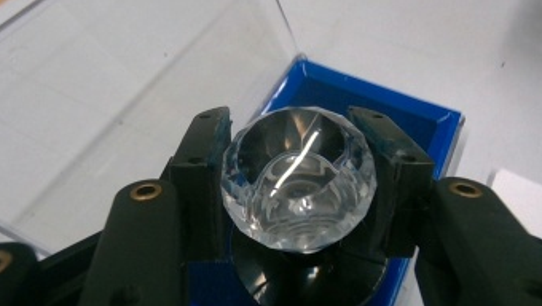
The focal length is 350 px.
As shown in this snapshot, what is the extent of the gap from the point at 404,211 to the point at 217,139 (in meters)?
0.051

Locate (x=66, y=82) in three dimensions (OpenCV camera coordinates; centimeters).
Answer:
(-12.0, -4.2, 20.2)

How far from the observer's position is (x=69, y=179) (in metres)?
0.167

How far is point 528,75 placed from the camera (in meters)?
0.186

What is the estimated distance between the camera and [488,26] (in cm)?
20.9

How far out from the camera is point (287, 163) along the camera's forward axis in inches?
3.67

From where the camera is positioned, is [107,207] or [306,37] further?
[306,37]

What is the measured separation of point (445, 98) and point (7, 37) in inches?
10.76

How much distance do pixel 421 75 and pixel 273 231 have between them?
0.146 meters

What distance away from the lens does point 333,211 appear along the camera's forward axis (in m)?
0.087

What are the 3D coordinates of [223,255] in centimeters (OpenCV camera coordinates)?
(-1.2, 2.7, 8.9)

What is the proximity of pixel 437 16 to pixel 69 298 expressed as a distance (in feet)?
0.773

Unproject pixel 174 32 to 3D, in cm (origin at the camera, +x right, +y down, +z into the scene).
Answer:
(-6.1, -7.6, 22.0)

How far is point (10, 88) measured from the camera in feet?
0.662

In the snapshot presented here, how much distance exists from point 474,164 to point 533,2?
136mm

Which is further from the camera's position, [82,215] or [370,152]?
[82,215]

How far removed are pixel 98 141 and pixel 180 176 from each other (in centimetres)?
12.0

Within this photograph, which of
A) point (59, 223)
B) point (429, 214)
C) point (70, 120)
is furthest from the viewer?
point (70, 120)

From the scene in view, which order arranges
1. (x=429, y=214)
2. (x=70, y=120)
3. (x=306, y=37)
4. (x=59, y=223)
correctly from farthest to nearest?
(x=306, y=37), (x=70, y=120), (x=59, y=223), (x=429, y=214)

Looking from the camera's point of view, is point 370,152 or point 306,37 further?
point 306,37

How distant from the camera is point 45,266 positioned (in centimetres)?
6.7

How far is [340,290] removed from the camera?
11.1 centimetres

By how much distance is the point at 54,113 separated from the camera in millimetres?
189
